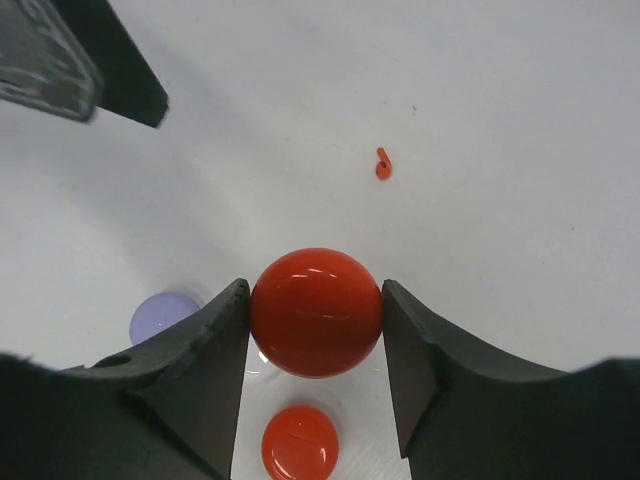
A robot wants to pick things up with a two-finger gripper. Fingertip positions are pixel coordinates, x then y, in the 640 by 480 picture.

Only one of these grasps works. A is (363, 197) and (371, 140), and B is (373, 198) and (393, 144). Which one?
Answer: B

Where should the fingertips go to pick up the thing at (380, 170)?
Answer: [[363, 168], [404, 171]]

